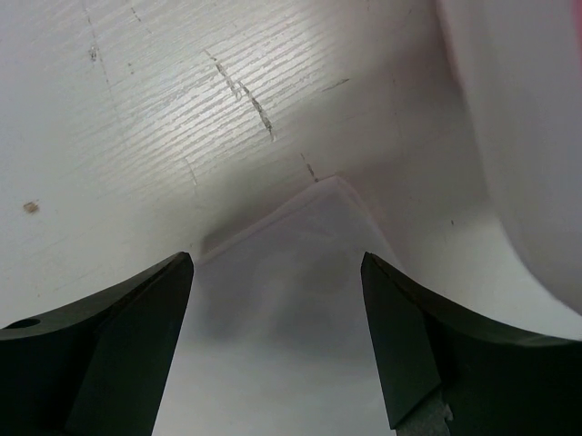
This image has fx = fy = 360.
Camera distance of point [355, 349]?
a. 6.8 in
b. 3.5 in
a.
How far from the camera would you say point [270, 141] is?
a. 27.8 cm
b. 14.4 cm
b.
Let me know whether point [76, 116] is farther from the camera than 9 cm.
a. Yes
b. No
a.
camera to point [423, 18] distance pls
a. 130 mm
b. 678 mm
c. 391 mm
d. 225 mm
a.
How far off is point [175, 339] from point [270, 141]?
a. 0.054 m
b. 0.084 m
b.
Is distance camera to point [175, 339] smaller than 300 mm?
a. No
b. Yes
b.
